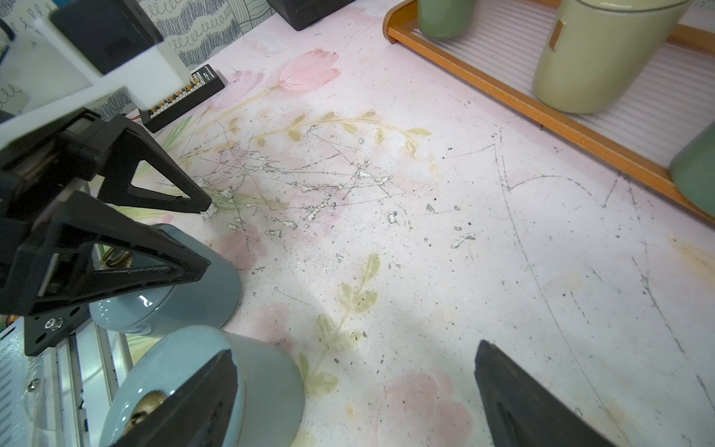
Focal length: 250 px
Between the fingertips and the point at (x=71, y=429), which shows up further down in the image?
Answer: In the image, the point at (x=71, y=429) appears further down.
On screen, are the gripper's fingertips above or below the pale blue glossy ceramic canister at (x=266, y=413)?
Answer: The gripper's fingertips appear above the pale blue glossy ceramic canister at (x=266, y=413) in the photo.
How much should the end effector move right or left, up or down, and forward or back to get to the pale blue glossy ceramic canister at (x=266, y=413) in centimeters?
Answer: To land the fingertips on the pale blue glossy ceramic canister at (x=266, y=413), translate the gripper 5.1 centimetres left, 7.0 centimetres down and 1.9 centimetres forward.
